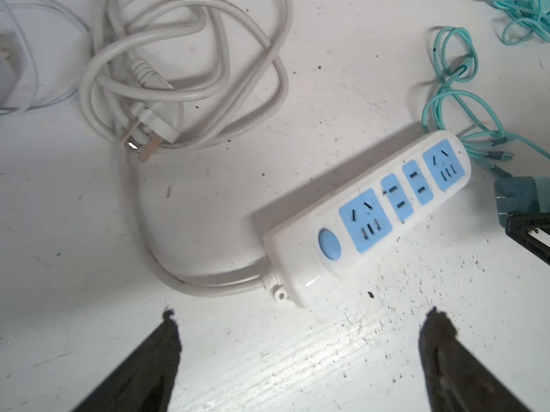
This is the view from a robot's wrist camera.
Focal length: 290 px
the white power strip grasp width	2.0 in
